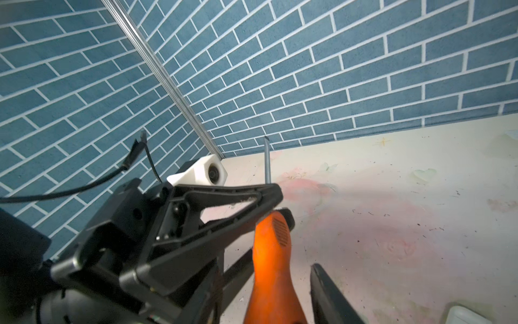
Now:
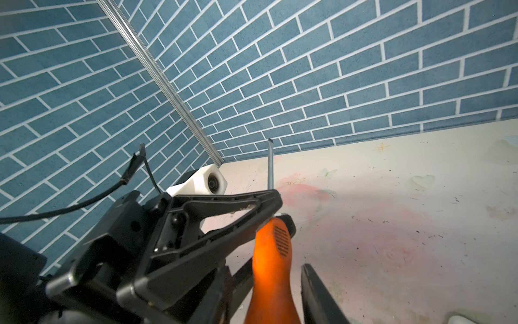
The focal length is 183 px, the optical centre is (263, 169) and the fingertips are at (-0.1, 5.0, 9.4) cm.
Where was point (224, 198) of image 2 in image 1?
[224, 189]
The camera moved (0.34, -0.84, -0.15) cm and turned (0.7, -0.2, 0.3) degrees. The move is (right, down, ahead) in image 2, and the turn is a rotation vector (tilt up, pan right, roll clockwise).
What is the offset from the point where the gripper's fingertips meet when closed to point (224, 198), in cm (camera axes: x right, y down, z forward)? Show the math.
Same point in image 1: (224, 189)
Lens distortion: small, but non-square pixels can throw off triangulation
Depth ≈ 13.2 cm
Right of the camera ≈ -2.8 cm
Down from the camera ≈ 1.9 cm
From the fingertips = (right, down, depth) - fingertips = (-2.8, 1.9, 13.2) - (-0.1, 5.0, 9.4) = (-2.7, -3.1, 3.8) cm
Between the fingers? no
